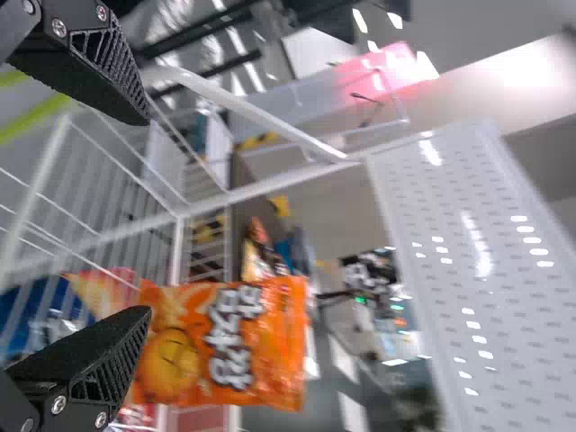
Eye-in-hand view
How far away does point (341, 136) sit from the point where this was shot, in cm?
Somewhere near 211.8 centimetres.
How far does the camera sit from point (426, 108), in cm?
Around 204.2 centimetres.
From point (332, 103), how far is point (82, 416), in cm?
Close to 232.8 centimetres.
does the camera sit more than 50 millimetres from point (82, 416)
Yes
